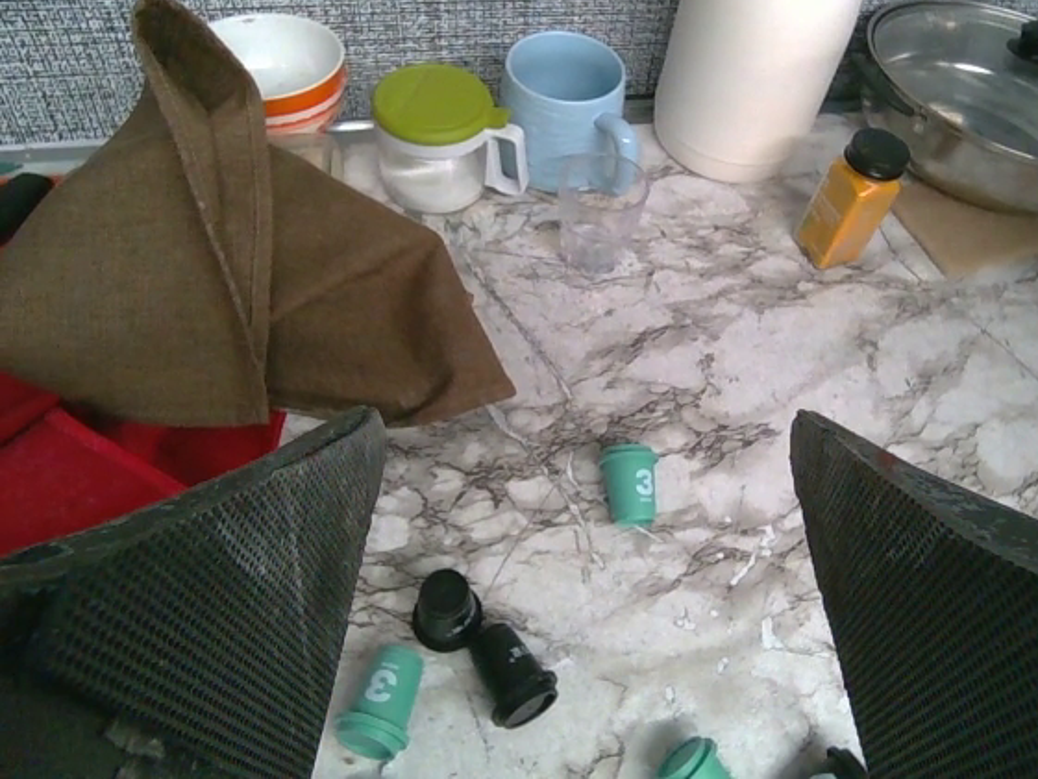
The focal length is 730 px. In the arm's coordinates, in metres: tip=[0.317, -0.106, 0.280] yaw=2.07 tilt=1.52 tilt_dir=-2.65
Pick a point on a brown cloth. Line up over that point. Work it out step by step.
Brown cloth: pixel (198, 278)
Spot straight below the gripper: (507, 678)
Error right in the picture ≈ -0.188 m
Error up in the picture ≈ 0.196 m
Picture right, in the arm's axes = (cos(yaw), sin(yaw)) = (cos(2.07), sin(2.07)) = (-0.479, 0.878)
Picture up, in the arm's axes = (-sin(yaw), cos(yaw)) = (-0.878, -0.479)
Move = error right · picture right + error up · picture up = -0.188 · (-0.479, 0.878) + 0.196 · (-0.878, -0.479) = (-0.082, -0.259) m
New position = tip + move = (0.317, -0.106) + (-0.082, -0.259) = (0.235, -0.365) m
Length of the move = √((-0.082)² + (-0.259)²) = 0.272 m
Lined up to begin with (within 0.02 m)? 0.272 ≥ 0.02, so no
